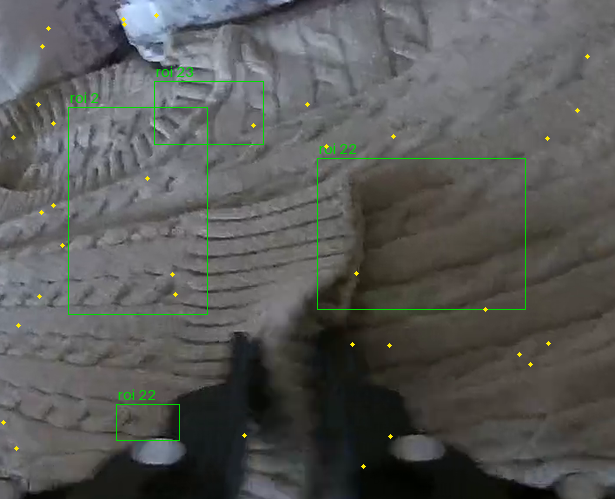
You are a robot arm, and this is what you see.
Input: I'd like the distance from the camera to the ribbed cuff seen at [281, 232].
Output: around 14.5 cm
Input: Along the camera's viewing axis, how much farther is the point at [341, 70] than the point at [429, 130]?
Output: around 3.3 cm
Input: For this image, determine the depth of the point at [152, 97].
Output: around 22.3 cm
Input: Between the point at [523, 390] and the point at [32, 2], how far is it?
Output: around 25.8 cm
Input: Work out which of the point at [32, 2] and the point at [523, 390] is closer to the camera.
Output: the point at [523, 390]
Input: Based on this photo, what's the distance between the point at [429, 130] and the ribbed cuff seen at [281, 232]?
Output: around 4.8 cm
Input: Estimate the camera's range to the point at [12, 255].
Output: around 21.1 cm
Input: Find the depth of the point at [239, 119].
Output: around 18.8 cm
